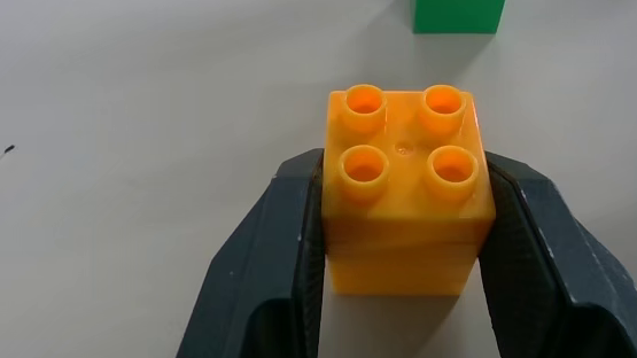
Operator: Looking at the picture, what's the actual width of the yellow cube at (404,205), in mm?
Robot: approximately 30 millimeters
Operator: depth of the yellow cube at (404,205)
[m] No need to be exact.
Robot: approximately 0.08 meters
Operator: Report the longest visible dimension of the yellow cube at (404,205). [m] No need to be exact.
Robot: approximately 0.04 meters
